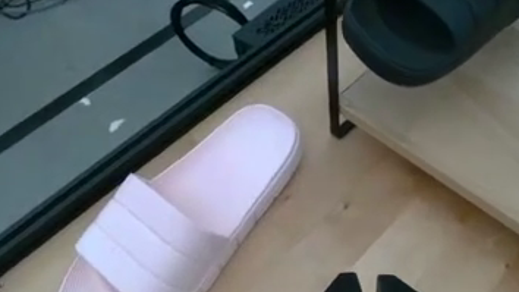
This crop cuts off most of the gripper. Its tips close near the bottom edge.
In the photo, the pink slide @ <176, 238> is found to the left of the gripper.
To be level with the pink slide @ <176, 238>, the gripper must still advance 20 centimetres.
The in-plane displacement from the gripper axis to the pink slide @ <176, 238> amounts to 11 centimetres to the left and 8 centimetres down.
